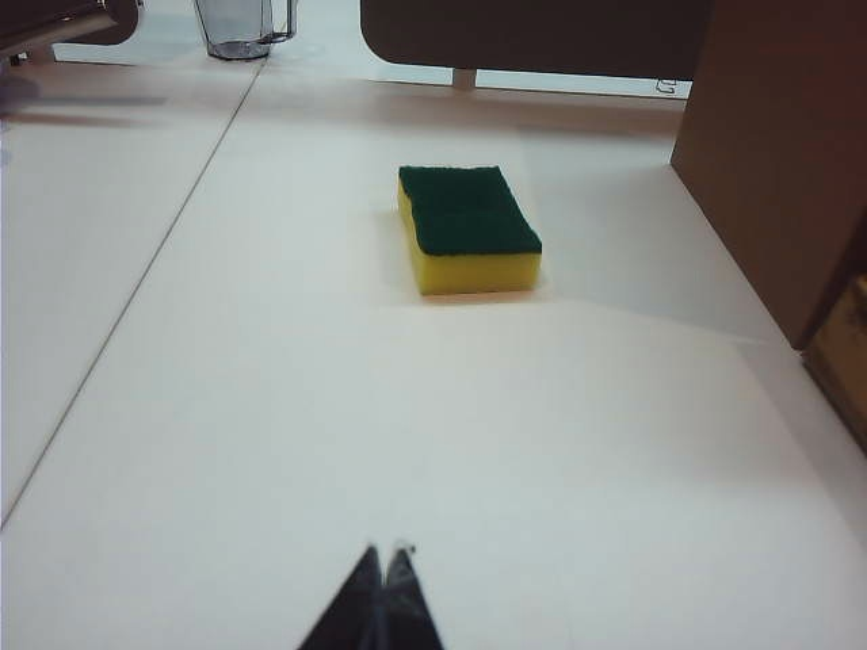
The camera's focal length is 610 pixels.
Can you tell how far the sponge at (474, 244) is from the camera?
=> 342 mm.
will need to grip the sponge at (474, 244), how wide is it
=> 74 mm.
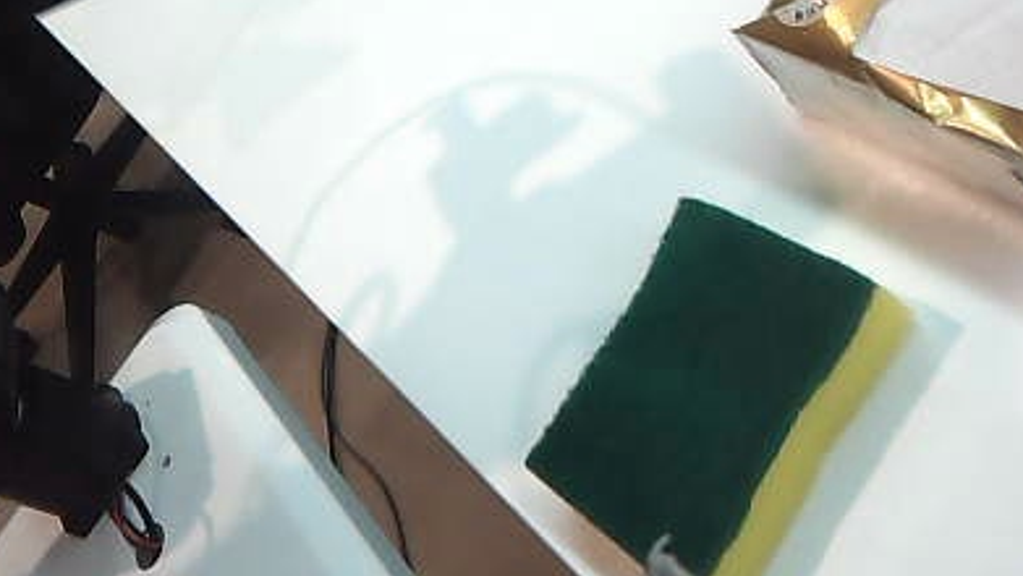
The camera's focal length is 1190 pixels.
Can you tell how far the sponge at (694, 433) is from the camera?
=> 343 mm.
